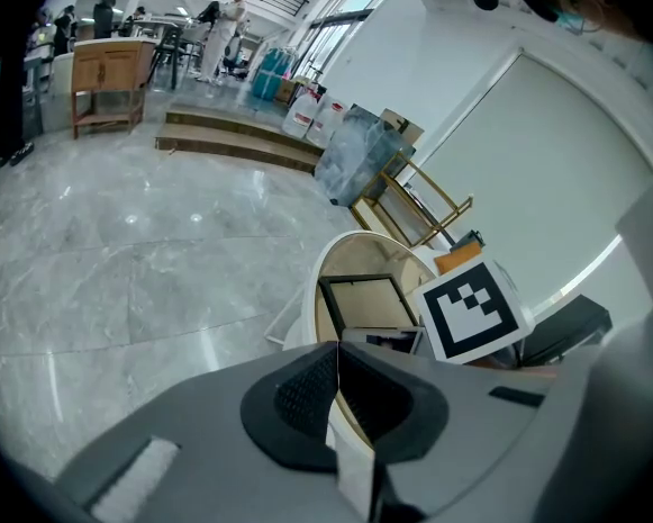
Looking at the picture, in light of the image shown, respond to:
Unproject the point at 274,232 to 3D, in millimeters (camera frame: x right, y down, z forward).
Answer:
(-292, -165, 930)

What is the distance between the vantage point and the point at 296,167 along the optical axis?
1.55 meters

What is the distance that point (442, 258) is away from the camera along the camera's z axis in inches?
42.25

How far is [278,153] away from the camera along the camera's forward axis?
4.540 ft

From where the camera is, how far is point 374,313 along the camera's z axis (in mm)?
296

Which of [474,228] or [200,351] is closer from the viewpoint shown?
[200,351]

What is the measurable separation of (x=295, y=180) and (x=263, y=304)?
1.18 m

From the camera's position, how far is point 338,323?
0.24m

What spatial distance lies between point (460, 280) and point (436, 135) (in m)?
1.88

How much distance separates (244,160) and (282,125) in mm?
773

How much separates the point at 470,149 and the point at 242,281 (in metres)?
2.07

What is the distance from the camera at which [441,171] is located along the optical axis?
1.35 meters

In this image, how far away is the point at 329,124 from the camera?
1628mm

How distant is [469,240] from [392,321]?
53.38 inches

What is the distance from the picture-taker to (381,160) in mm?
1236

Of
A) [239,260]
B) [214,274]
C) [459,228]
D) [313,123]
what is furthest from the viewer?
[313,123]

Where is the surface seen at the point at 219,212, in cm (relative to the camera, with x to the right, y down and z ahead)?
(-57.3, -26.3, 80.9)

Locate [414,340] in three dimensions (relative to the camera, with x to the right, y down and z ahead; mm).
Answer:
(70, 64, 119)

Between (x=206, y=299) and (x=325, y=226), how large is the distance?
894mm

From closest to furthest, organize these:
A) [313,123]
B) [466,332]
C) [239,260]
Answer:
[466,332]
[239,260]
[313,123]

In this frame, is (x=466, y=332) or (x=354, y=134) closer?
(x=466, y=332)

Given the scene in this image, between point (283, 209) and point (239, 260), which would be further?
point (283, 209)

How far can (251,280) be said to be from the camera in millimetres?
694
